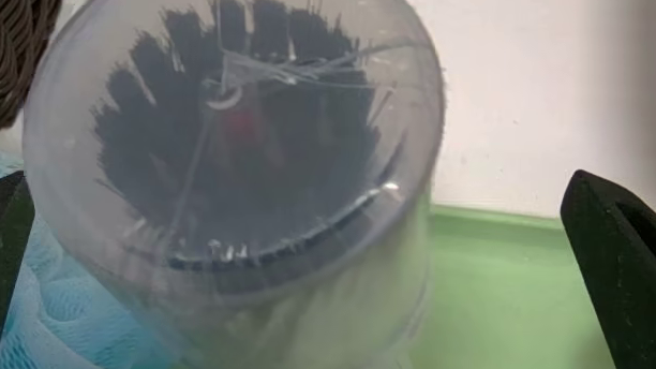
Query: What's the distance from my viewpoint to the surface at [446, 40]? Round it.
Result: 25 cm.
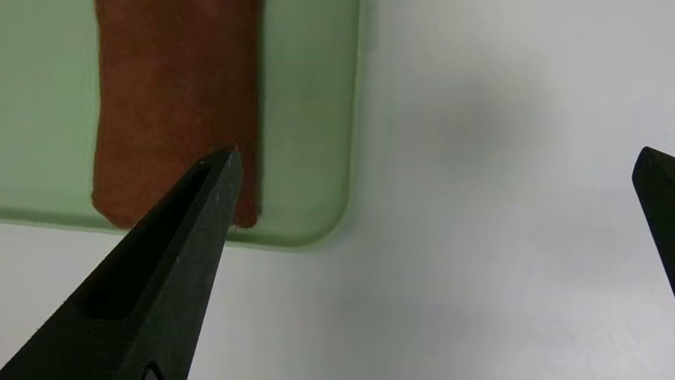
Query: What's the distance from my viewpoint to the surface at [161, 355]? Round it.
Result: 9 cm.
